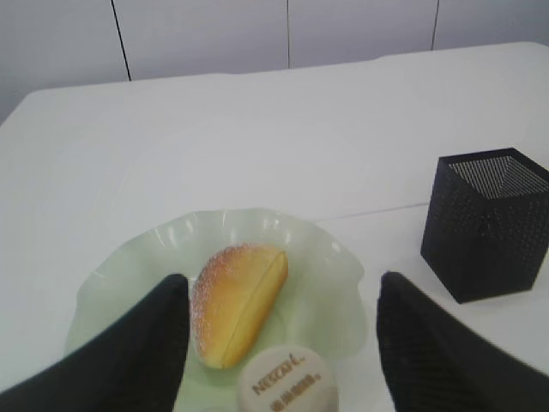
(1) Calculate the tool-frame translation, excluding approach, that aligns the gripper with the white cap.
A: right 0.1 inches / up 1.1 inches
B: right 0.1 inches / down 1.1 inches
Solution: B
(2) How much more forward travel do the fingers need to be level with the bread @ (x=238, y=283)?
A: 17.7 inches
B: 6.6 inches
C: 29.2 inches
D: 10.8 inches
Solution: B
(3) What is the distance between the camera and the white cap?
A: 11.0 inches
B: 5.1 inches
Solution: B
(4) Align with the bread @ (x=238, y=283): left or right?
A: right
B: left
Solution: B
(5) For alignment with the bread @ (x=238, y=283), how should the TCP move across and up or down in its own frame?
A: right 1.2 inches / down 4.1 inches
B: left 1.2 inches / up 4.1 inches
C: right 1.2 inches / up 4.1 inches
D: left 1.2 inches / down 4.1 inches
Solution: D
